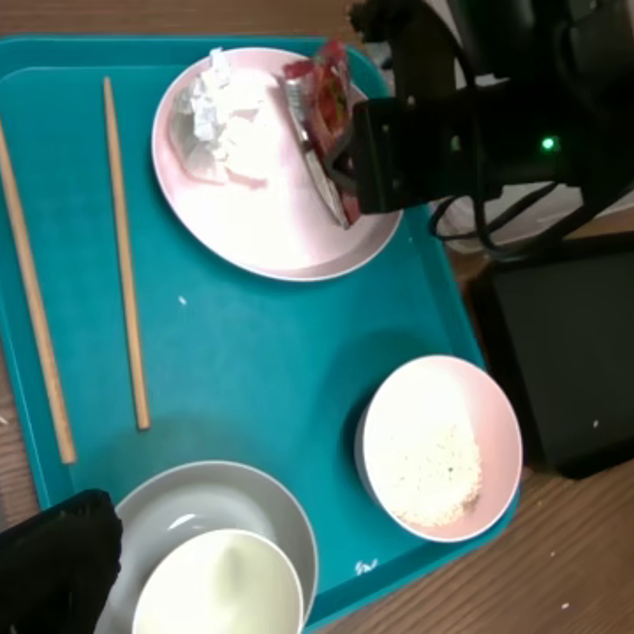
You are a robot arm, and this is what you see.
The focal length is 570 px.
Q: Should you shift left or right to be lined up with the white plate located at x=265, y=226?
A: left
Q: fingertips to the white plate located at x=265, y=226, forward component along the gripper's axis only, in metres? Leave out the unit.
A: 0.326
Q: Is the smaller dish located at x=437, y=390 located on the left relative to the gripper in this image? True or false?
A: false
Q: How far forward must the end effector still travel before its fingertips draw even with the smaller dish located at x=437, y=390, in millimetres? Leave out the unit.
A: 282
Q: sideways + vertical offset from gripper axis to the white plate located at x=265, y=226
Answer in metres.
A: 0.093 to the left and 0.049 down
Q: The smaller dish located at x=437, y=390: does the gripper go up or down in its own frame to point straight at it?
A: down
